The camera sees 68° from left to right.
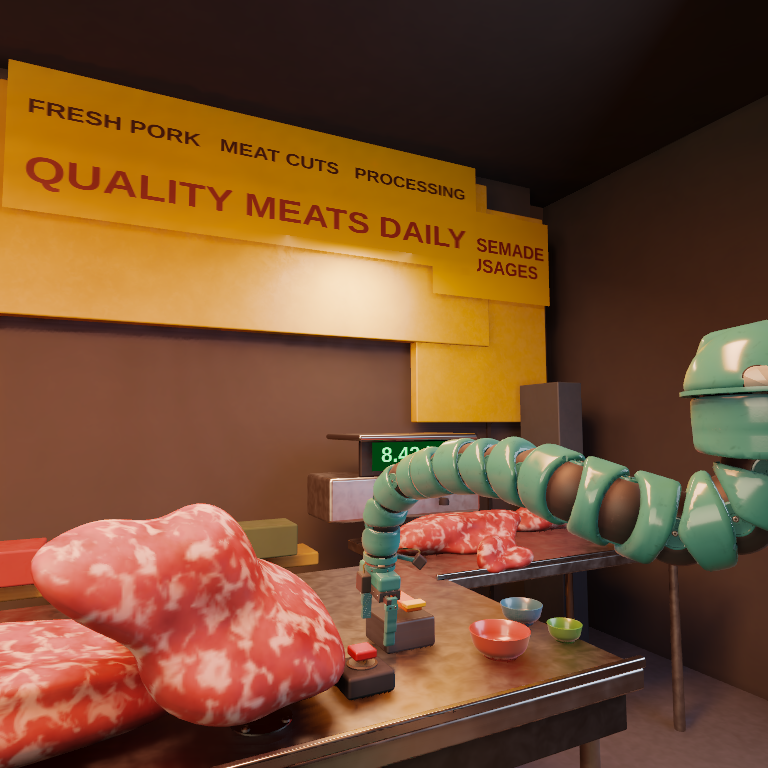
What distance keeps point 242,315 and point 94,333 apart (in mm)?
733

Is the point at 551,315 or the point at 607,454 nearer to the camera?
the point at 607,454

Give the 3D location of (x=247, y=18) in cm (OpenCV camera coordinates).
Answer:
(-58.6, -157.0, 241.9)

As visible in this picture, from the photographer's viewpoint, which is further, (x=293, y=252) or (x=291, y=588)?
(x=293, y=252)

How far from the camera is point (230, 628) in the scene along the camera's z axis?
1010mm

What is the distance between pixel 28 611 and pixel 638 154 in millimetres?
4007

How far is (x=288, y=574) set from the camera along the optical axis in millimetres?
1298

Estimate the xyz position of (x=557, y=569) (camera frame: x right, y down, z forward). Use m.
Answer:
(0.706, 0.755, 2.291)

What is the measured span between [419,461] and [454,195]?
3.008 m

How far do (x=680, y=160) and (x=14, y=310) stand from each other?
376.1 centimetres

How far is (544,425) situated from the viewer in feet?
11.836

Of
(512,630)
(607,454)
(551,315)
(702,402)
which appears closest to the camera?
(702,402)

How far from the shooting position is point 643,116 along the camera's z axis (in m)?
3.207

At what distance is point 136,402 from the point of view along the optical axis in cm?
290.6

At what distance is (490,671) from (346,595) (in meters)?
0.691

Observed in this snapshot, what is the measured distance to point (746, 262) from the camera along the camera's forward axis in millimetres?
3078

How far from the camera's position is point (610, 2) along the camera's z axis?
2339mm

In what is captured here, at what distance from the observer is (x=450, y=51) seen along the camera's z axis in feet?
8.662

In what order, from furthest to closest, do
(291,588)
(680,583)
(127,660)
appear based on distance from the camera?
(680,583) > (291,588) > (127,660)

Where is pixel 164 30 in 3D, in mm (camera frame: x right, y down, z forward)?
(-970, -1563, 2490)

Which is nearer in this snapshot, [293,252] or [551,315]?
[293,252]

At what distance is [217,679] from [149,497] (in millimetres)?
2169

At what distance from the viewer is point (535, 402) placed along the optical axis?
369.0 cm
